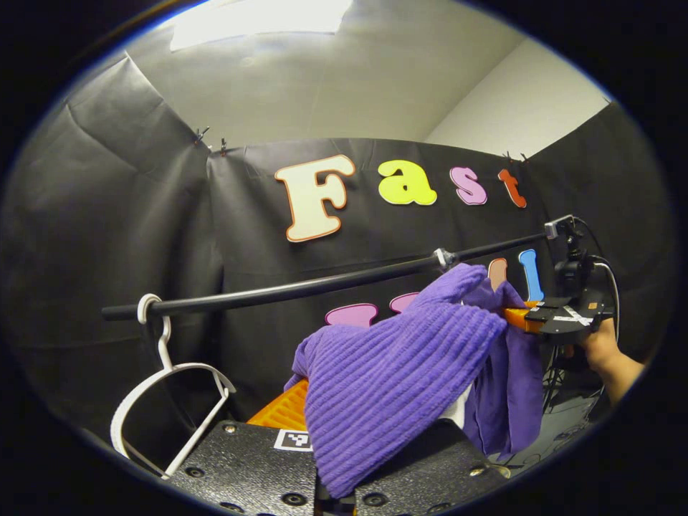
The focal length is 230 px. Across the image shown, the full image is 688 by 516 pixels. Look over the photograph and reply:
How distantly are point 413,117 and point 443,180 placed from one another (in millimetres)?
1410

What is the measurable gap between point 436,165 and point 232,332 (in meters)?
0.983

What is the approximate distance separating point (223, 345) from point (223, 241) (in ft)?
1.081

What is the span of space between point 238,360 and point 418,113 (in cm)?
230.9

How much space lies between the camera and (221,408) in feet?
1.309

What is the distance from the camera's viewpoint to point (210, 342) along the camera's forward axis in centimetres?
45.2

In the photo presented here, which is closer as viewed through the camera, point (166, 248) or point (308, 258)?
point (166, 248)

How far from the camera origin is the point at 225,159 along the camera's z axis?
689 millimetres

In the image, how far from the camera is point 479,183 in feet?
2.781

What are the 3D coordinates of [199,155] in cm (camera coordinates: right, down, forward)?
(-48.3, -40.1, 58.8)

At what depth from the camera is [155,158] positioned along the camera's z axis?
0.364 meters

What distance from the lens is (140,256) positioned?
294 millimetres

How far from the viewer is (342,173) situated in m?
0.705

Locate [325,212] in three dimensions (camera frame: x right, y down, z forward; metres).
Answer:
(-0.056, -0.155, 0.673)

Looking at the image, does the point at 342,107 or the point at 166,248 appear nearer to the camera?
the point at 166,248

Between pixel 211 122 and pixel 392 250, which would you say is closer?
pixel 392 250

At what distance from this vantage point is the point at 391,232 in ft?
2.274
